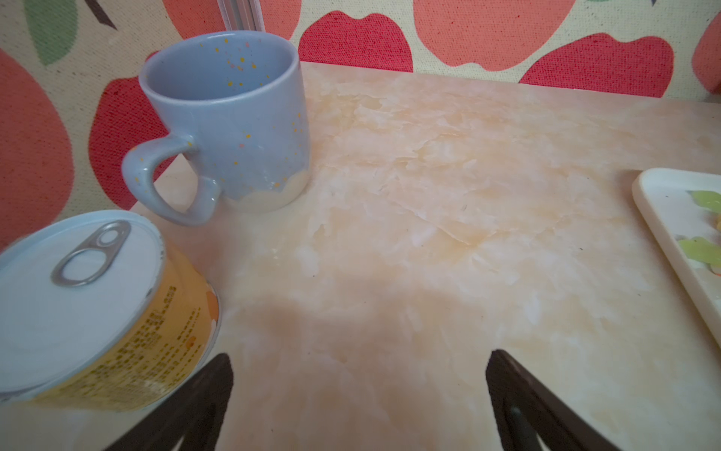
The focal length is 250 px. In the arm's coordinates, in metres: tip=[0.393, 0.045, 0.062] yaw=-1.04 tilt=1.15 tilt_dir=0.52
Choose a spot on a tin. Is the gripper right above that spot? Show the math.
Tin: at (79, 292)
Spot straight below the gripper: (354, 386)
Error right in the image ≈ -0.114 m
Error up in the image ≈ 0.024 m
Image right, in the arm's axes = (cos(yaw), sin(yaw)) = (cos(-1.04), sin(-1.04)) = (0.506, -0.862)
Image up, in the arm's axes = (-sin(yaw), cos(yaw)) = (0.862, 0.506)
Move = error right × image right + error up × image up = -0.114 × (0.506, -0.862) + 0.024 × (0.862, 0.506) = (-0.037, 0.110) m
Goal = tip + move = (0.393, 0.045) + (-0.037, 0.110) = (0.356, 0.155) m
Distance to move = √((-0.037)² + 0.110²) = 0.116 m
Lined up (within 0.02 m)? 0.116 ≥ 0.02, so no
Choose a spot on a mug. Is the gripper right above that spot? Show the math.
Mug: at (233, 117)
Spot straight below the gripper: (354, 386)
Error right in the image ≈ -0.065 m
Error up in the image ≈ 0.103 m
Image right, in the arm's axes = (cos(yaw), sin(yaw)) = (cos(-1.04), sin(-1.04)) = (0.506, -0.862)
Image up, in the arm's axes = (-sin(yaw), cos(yaw)) = (0.862, 0.506)
Move = error right × image right + error up × image up = -0.065 × (0.506, -0.862) + 0.103 × (0.862, 0.506) = (0.056, 0.108) m
Goal = tip + move = (0.393, 0.045) + (0.056, 0.108) = (0.449, 0.153) m
Distance to move = √(0.056² + 0.108²) = 0.122 m
Lined up (within 0.02 m)? 0.122 ≥ 0.02, so no
